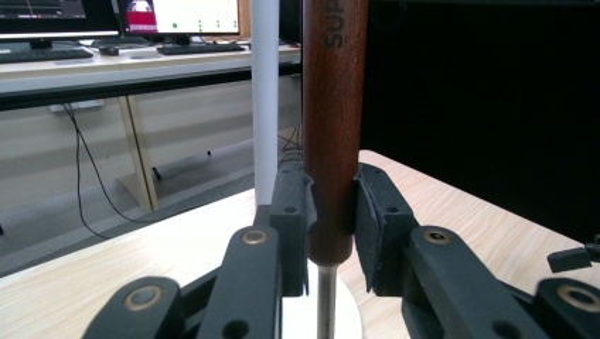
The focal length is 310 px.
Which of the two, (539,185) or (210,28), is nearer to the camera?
(539,185)

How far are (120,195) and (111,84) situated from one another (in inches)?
39.74

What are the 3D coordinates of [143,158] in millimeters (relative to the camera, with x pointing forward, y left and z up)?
(1486, 761, 53)

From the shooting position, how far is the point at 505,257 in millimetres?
459

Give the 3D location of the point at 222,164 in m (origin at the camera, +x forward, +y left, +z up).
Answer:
(2.127, 0.536, 0.036)

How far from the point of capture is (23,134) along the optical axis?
3.741 feet

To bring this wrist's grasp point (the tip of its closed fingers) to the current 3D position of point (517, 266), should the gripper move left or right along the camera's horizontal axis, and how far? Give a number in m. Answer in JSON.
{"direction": "right", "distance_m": 0.307}

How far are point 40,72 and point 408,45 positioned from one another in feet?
4.837

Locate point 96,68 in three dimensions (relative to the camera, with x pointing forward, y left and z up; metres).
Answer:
(1.205, 0.804, 0.401)

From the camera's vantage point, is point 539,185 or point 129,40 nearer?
point 539,185

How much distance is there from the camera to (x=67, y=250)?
53.40 inches

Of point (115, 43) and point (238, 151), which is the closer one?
point (115, 43)

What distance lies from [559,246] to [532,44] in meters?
0.895

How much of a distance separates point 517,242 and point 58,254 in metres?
1.665

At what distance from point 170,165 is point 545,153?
201.6cm

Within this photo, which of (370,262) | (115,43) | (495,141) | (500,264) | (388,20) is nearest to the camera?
(370,262)

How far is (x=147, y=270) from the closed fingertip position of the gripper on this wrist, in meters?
0.387

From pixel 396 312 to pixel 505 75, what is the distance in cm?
114.5

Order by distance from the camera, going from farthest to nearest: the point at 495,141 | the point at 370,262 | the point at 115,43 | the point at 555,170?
the point at 115,43 > the point at 495,141 > the point at 555,170 > the point at 370,262

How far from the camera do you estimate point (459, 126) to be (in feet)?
4.349

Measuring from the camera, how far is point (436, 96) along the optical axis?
1364 millimetres

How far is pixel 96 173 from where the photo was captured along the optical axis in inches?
53.64

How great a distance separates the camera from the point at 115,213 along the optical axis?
5.244 ft

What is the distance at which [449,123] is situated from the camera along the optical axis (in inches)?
53.43

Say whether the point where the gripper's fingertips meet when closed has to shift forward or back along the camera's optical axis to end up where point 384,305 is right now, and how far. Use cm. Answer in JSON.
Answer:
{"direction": "forward", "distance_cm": 26.0}

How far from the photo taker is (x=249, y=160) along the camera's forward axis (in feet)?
7.243

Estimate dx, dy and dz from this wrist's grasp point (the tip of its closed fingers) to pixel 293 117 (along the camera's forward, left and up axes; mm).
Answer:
(2078, 57, 377)
